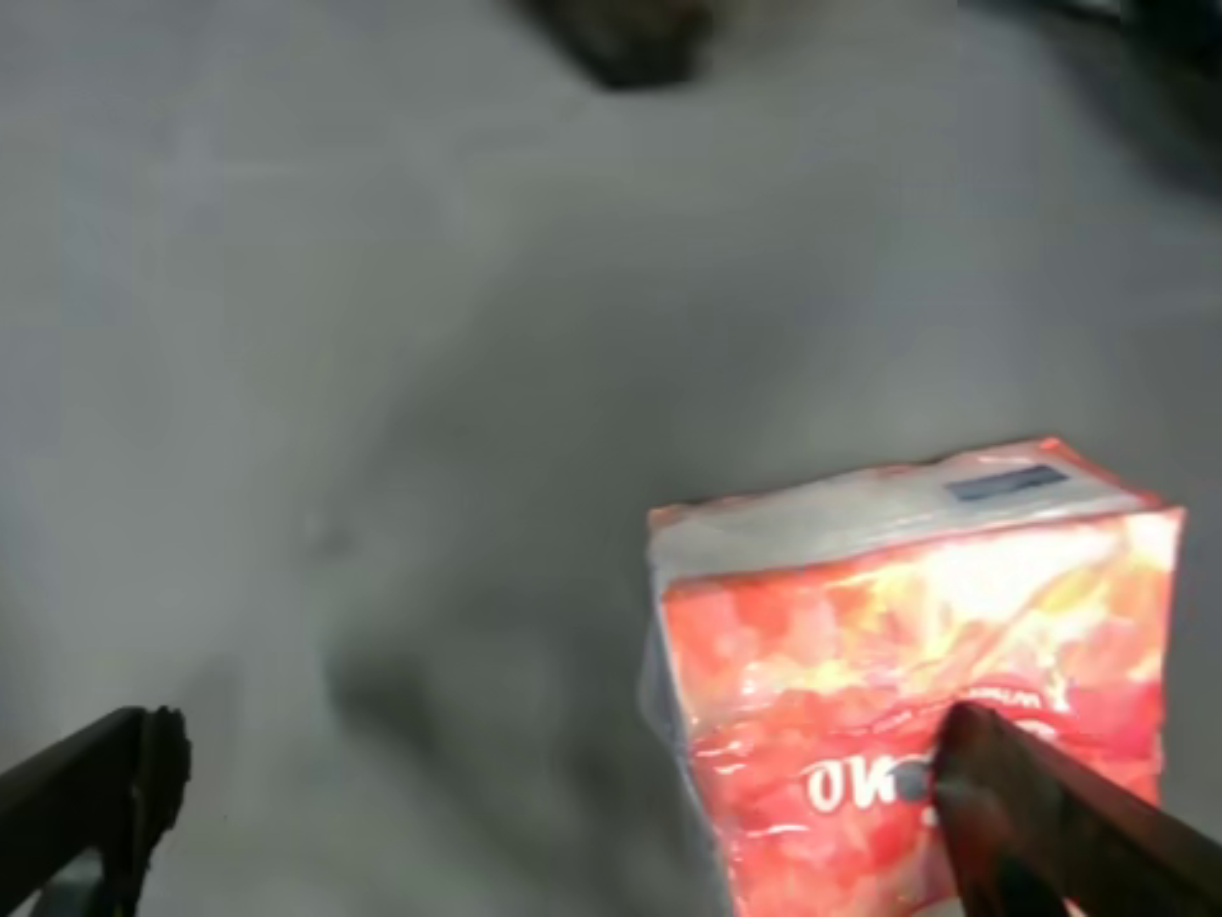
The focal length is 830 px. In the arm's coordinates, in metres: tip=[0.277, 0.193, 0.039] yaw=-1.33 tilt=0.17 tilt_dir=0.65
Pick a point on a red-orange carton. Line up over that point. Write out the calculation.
Red-orange carton: pixel (894, 676)
Going straight down, the gripper lands at: (556, 646)
Error right in the image ≈ 0.039 m
Error up in the image ≈ 0.011 m (as if seen from straight overhead; perspective puts the point's pixel below the landing spot)
Image right, in the arm's axes = (cos(yaw), sin(yaw)) = (cos(-1.33), sin(-1.33)) = (0.238, -0.971)
Image up, in the arm's axes = (-sin(yaw), cos(yaw)) = (0.971, 0.238)
Move = error right * image right + error up * image up = 0.039 * (0.238, -0.971) + 0.011 * (0.971, 0.238) = (0.020, -0.035) m
Target = tip + move = (0.277, 0.193) + (0.020, -0.035) = (0.297, 0.158) m
Distance to move = sqrt(0.020^2 + (-0.035)^2) = 0.040 m
Already lined up (within 0.02 m)? 0.040 >= 0.02, so no
